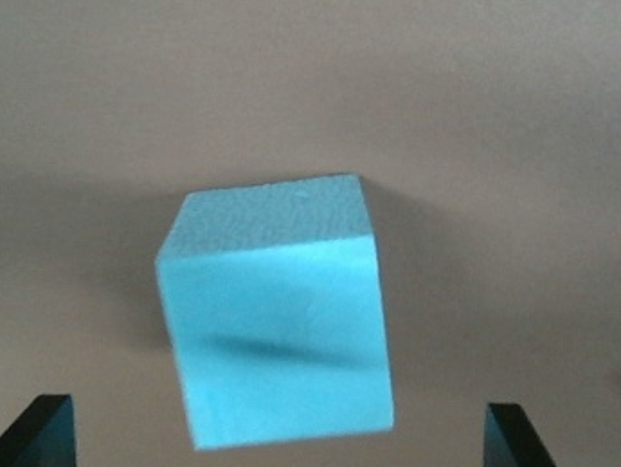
<question>what's the forward distance to the block seen at [269, 267] from the fingertips along the gripper's axis
Use a full sentence.</question>
<answer>The fingertips would come level with the block seen at [269, 267] after a forward move of 1 in.</answer>
